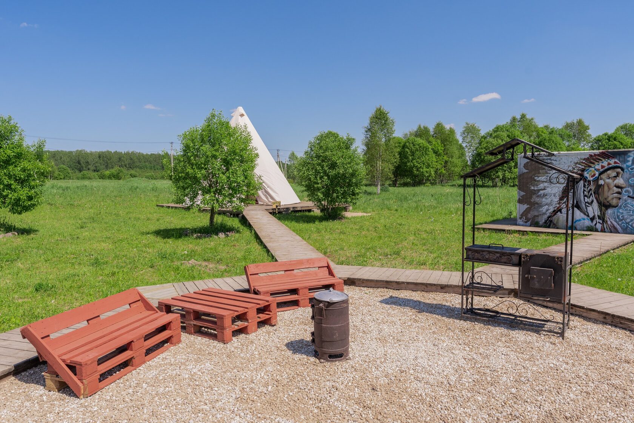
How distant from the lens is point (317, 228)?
15.8 metres

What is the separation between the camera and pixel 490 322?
19.1 feet

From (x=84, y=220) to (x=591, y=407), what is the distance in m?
18.0

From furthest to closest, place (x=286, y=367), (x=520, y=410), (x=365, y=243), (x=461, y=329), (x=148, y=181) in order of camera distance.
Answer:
(x=148, y=181) → (x=365, y=243) → (x=461, y=329) → (x=286, y=367) → (x=520, y=410)

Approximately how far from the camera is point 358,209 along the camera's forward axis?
22.2m

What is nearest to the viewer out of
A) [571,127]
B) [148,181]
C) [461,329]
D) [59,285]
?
[461,329]

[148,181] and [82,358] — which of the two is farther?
[148,181]

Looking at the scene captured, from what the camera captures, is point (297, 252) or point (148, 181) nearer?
point (297, 252)

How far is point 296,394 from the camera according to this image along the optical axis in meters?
3.82

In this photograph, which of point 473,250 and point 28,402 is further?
point 473,250

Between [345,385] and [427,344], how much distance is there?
149 cm

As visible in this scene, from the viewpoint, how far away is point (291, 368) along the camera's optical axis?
438cm

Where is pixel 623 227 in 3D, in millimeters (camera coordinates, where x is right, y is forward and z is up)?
(10239, 13414, -524)

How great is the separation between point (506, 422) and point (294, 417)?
5.86 feet

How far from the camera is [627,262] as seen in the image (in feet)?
30.4

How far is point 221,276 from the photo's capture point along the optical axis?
8.41m

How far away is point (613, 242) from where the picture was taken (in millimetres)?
11477

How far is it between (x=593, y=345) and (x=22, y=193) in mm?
15517

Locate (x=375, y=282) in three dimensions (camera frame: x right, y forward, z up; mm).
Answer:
(1097, 7547, -1338)

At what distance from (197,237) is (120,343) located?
944 cm

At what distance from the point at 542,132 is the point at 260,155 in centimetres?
5524

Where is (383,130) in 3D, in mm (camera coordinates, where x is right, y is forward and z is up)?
(6553, 39250, 7882)

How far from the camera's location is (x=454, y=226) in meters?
15.6
